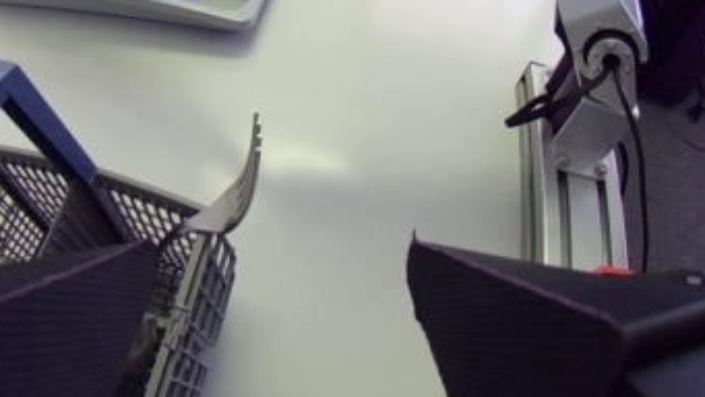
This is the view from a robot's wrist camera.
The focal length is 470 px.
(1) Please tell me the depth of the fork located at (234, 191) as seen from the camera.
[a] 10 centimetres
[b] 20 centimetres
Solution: b
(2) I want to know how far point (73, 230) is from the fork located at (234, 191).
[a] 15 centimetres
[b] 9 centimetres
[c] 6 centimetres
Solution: b
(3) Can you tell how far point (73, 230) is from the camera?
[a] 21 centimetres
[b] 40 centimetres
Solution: a
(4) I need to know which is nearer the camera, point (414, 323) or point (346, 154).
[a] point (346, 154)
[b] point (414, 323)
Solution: b
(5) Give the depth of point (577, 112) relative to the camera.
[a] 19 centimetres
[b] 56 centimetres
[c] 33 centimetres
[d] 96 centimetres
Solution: c
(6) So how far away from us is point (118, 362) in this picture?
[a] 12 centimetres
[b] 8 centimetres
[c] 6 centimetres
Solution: b
